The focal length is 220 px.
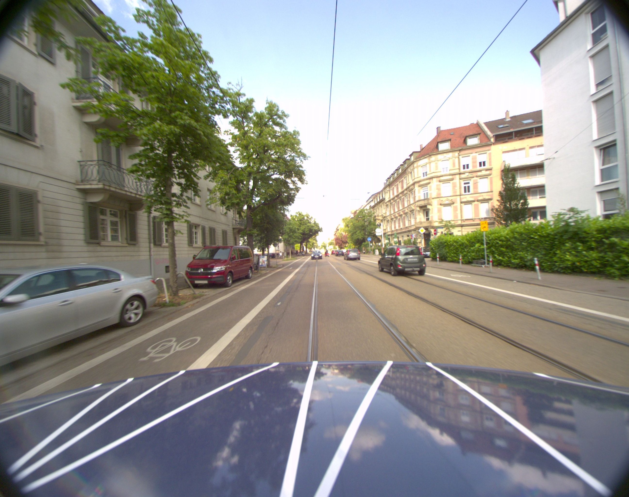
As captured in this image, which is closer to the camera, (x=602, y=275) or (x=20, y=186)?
(x=20, y=186)

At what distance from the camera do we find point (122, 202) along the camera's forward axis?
35.0 feet

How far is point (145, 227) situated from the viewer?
1215 centimetres

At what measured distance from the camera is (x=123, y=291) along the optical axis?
4.87 meters

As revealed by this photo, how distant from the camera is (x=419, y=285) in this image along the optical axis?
9.05 meters

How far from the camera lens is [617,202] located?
487 inches

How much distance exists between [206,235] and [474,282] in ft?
60.4

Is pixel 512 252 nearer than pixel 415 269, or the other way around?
pixel 415 269

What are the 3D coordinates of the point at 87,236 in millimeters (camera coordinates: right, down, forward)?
(-9277, -583, 8973)

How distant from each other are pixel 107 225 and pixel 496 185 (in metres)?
41.7

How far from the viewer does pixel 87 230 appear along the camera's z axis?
897cm

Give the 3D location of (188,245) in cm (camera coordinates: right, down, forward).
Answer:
(-895, -38, 1556)

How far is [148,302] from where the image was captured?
5.52 m

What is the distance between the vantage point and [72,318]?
379cm

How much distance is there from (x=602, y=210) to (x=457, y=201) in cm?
2092

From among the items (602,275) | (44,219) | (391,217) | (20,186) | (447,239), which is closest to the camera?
(20,186)

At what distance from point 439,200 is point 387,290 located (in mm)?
31486

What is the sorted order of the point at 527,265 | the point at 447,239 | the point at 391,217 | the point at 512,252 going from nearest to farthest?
the point at 527,265
the point at 512,252
the point at 447,239
the point at 391,217

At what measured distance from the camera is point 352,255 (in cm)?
2674

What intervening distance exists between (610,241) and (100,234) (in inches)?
820

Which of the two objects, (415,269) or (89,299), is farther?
(415,269)

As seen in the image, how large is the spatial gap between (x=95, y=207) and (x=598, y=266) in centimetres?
2032

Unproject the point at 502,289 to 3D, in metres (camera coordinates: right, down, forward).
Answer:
(6.91, 1.41, 8.17)
